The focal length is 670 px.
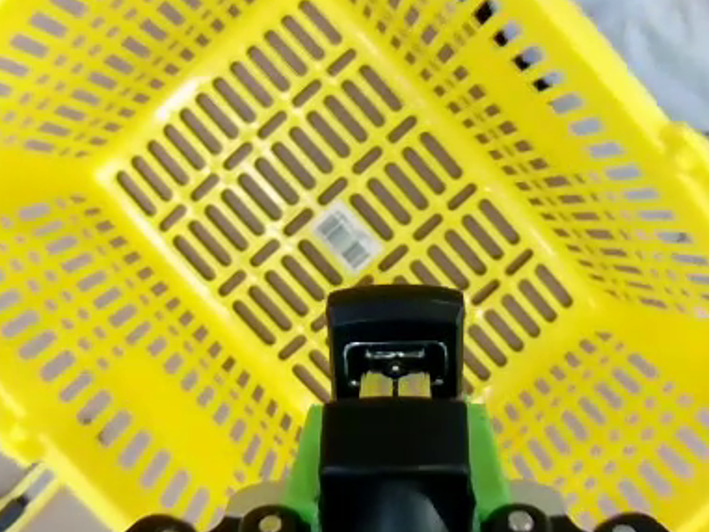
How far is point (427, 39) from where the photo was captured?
316mm

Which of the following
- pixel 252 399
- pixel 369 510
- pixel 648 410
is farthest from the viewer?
pixel 252 399

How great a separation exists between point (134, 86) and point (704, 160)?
11.12 inches

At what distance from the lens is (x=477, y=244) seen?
1.307 feet

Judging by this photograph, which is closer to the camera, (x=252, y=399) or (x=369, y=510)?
(x=369, y=510)

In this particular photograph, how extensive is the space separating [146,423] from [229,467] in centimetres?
5.0

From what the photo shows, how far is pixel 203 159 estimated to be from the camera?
1.285 ft

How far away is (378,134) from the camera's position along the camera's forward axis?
1.275 feet

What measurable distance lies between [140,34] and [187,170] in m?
0.104

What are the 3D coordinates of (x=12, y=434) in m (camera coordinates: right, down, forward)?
(-0.126, 0.062, 0.222)

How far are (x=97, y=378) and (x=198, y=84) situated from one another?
190mm

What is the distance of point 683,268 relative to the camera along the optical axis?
265 mm

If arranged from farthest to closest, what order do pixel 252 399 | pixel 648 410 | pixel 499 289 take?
pixel 499 289, pixel 252 399, pixel 648 410

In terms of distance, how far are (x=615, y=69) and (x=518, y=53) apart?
4.7 centimetres

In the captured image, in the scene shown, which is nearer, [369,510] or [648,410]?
[369,510]

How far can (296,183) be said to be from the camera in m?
0.393

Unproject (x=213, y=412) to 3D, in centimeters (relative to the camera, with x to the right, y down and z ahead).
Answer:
(-7.2, 7.4, 33.3)

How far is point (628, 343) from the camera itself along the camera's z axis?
0.353 meters

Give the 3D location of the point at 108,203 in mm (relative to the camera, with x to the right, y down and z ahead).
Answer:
(-150, -37, 392)

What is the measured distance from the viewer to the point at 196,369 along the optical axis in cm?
35.0

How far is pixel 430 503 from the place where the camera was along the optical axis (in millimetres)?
115

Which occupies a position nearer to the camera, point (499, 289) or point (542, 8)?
point (542, 8)

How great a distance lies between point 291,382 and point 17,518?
235 mm
